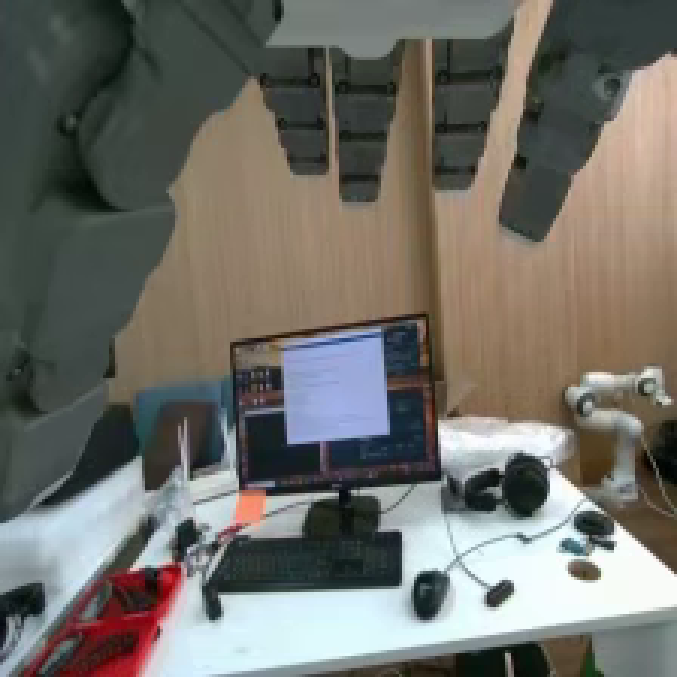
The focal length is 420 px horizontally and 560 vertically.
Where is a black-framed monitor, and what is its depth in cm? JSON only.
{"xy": [336, 406], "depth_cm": 108.8}
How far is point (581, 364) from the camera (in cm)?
262.3
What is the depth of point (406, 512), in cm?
110.7
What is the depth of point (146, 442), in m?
2.555
